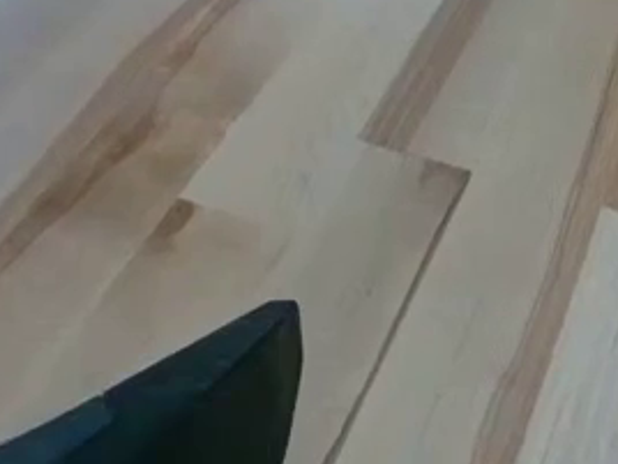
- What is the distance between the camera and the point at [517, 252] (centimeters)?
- Around 22.3 cm
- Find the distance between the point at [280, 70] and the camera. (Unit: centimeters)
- Around 28.8 cm
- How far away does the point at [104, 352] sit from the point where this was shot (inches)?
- Around 9.0 in
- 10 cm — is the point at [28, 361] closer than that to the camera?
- No
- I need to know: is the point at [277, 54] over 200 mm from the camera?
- Yes
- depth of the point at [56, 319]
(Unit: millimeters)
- Around 238 mm
